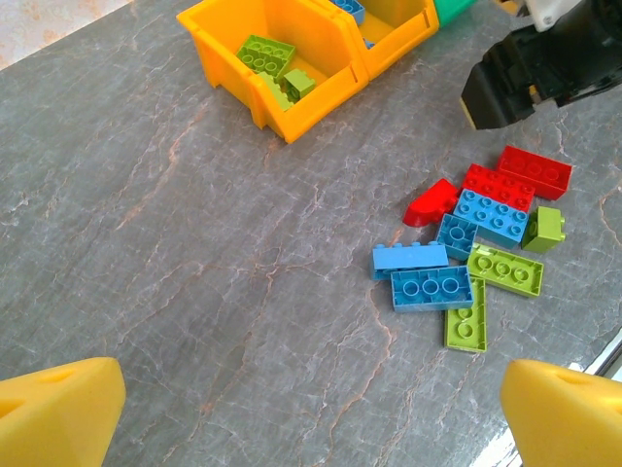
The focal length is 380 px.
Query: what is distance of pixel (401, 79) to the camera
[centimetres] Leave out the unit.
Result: 45.8
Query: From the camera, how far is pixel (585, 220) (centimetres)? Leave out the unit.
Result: 37.0
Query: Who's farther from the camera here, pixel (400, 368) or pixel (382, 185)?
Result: pixel (382, 185)
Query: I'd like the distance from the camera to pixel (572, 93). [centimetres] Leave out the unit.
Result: 29.8
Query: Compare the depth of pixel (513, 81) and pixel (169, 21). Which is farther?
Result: pixel (169, 21)
